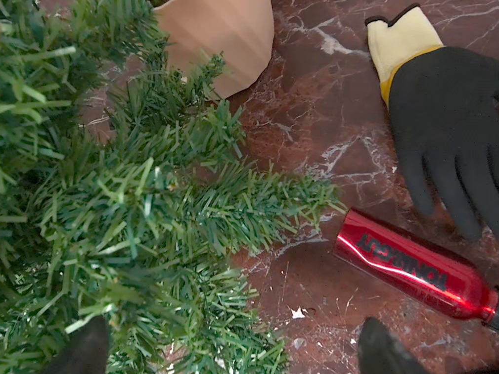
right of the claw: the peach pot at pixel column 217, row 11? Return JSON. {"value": false}
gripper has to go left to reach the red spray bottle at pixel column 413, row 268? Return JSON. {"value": false}
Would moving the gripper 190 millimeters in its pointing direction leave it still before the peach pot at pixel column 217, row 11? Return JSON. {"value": true}
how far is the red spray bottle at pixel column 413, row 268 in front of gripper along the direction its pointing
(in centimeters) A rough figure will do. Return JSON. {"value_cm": 14}
